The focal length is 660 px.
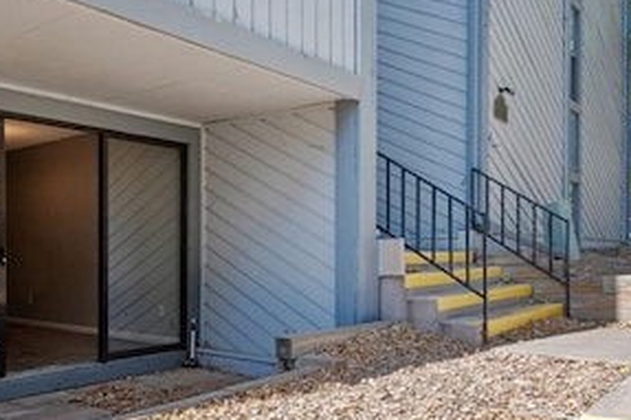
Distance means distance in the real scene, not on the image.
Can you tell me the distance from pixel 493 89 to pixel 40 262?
6.39 meters

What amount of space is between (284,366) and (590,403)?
2136mm

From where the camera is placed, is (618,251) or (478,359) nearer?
(478,359)

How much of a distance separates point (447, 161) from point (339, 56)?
9.00 ft

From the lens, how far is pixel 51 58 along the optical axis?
4495 mm

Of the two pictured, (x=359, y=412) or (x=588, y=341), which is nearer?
(x=359, y=412)

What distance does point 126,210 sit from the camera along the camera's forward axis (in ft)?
23.0

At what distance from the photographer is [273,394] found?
3.98 metres

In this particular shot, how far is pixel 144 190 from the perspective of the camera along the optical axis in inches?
274

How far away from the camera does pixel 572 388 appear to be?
4149 mm

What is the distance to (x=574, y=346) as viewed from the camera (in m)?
5.51

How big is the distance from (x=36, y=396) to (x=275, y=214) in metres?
2.61

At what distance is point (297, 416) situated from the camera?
3.46 meters

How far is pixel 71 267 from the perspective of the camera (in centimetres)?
849

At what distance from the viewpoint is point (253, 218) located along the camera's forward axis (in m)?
6.38

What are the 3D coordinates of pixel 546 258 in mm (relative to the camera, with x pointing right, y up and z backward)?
(2859, -621, -8322)

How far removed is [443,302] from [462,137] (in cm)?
268

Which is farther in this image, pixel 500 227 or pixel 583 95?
pixel 583 95

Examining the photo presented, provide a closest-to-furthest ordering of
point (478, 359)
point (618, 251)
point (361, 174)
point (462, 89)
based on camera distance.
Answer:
1. point (478, 359)
2. point (361, 174)
3. point (462, 89)
4. point (618, 251)

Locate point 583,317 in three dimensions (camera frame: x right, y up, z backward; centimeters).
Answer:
(278, -113, -693)

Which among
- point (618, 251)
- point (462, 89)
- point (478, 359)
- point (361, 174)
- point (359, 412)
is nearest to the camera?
point (359, 412)

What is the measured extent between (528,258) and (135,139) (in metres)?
4.68

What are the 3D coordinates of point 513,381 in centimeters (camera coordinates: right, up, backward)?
(129, -113, -432)
